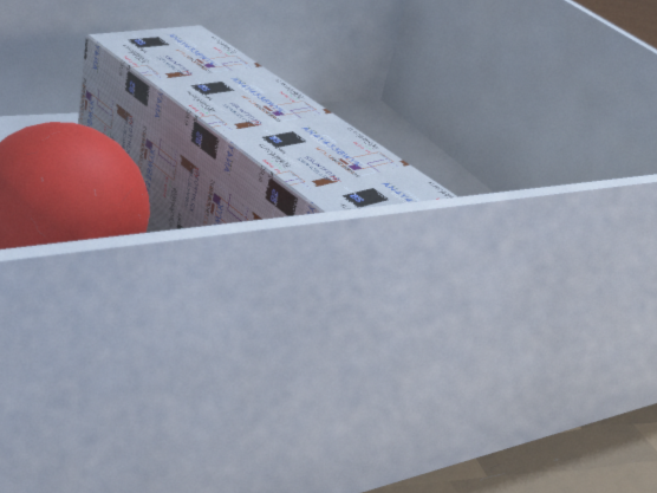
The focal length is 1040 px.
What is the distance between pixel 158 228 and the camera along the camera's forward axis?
1.551ft

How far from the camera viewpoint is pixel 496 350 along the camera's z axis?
36.6cm

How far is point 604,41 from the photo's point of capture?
0.518 meters

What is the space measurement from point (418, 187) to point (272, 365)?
141 millimetres

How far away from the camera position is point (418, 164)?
60.8 cm

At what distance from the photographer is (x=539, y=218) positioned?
33.6 cm

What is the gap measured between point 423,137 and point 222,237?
1.277 ft

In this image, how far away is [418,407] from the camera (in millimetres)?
360

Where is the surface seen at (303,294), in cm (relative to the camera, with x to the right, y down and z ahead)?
(-0.7, 1.4, 29.7)

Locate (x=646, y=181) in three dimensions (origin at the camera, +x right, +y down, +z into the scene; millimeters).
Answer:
(111, -23, 358)

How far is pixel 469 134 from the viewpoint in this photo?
61.0 cm

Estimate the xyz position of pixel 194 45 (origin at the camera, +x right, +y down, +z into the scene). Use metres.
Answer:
(-0.064, -0.096, 0.499)

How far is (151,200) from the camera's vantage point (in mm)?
472

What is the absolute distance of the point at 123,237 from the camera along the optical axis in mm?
257

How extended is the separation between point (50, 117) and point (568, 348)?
0.311 metres

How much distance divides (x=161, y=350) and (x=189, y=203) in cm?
17.8
